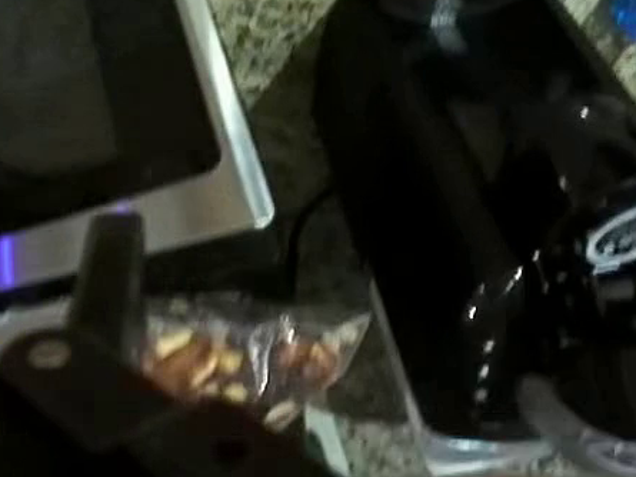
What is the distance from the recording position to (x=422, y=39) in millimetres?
720

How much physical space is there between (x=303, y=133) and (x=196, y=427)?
0.757 m

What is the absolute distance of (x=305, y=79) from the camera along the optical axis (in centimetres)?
80.2

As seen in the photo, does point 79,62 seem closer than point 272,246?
No

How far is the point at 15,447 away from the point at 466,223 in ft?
1.709

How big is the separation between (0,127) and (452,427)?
0.330 metres

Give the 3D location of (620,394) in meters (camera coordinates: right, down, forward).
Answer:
(0.152, 0.078, 0.551)

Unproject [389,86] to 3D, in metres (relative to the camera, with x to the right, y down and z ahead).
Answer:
(0.047, -0.102, 0.695)

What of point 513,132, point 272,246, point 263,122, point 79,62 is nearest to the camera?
point 272,246

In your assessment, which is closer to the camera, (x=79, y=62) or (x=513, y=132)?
(x=79, y=62)

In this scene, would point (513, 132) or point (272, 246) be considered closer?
point (272, 246)

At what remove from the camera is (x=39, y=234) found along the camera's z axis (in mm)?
437

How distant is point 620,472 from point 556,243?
12.1cm

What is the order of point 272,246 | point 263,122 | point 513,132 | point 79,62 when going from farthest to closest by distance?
point 263,122
point 513,132
point 79,62
point 272,246

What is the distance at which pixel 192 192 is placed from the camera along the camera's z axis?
17.61 inches

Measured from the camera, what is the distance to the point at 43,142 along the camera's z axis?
18.93 inches

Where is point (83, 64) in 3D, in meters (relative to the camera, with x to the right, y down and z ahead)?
(-0.116, -0.086, 0.505)

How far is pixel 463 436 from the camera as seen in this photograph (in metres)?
0.658

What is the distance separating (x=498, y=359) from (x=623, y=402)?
0.081 meters

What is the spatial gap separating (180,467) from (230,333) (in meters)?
0.346

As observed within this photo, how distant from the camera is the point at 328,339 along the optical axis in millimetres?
467

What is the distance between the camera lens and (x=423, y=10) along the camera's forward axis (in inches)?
28.78

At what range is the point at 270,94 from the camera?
80.5cm
